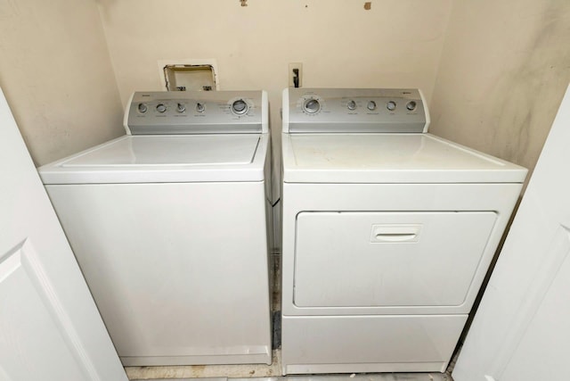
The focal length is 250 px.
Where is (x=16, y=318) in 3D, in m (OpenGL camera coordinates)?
(-0.63, -0.30, -0.58)

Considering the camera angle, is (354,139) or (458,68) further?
(458,68)

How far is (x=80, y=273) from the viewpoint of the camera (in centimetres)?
77

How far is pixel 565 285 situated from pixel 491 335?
14.5 inches

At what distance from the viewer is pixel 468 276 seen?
869 millimetres

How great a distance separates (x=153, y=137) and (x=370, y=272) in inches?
43.8

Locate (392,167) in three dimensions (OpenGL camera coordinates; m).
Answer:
(0.32, 0.07, -0.73)

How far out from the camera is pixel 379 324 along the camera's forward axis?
0.97 metres

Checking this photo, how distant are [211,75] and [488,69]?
54.5 inches

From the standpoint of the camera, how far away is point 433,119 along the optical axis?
1.52 meters

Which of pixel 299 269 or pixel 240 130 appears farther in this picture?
pixel 240 130

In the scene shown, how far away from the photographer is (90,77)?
121cm

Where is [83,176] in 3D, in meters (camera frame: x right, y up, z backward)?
(-0.58, 0.04, -0.71)

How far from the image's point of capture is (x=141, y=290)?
908 millimetres

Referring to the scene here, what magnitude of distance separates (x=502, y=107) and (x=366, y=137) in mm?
557

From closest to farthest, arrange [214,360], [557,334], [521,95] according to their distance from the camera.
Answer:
[557,334], [521,95], [214,360]

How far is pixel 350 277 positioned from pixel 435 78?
1319mm

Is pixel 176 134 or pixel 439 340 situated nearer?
pixel 439 340

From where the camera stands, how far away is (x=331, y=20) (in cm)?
133

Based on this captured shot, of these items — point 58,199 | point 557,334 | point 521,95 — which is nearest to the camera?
point 557,334

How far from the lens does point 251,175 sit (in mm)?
727

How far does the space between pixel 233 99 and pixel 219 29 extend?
1.45ft

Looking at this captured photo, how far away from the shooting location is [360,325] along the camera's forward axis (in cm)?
97
